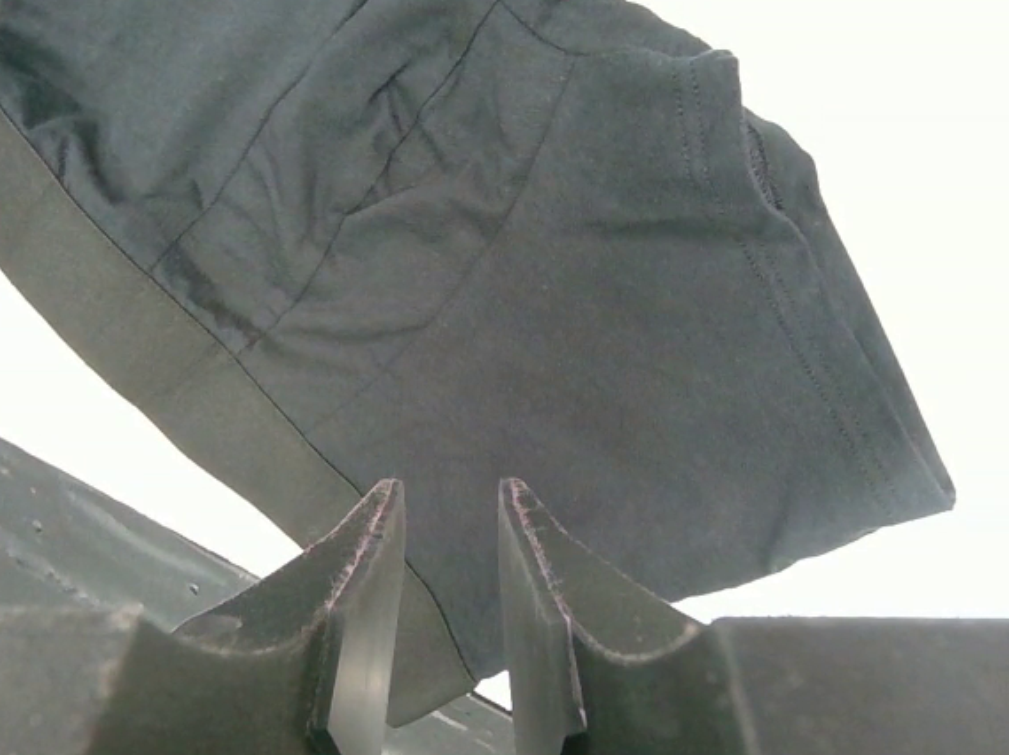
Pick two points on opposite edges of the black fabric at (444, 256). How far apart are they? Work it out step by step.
Physical size ≈ 18.9 cm
Endpoints: (270, 403), (700, 41)
Apparent size = sqrt((700 - 270)^2 + (403 - 41)^2) = 562 px
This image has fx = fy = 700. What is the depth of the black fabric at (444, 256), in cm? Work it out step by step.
Distance = focal length * physical size / apparent size = 700 * 18.9 / 562 = 23.5 cm
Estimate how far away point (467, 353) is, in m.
0.24
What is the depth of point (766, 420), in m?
0.22
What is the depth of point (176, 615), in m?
0.32
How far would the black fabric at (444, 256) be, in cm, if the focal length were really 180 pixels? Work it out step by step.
Distance = focal length * physical size / apparent size = 180 * 18.9 / 562 = 6.1 cm
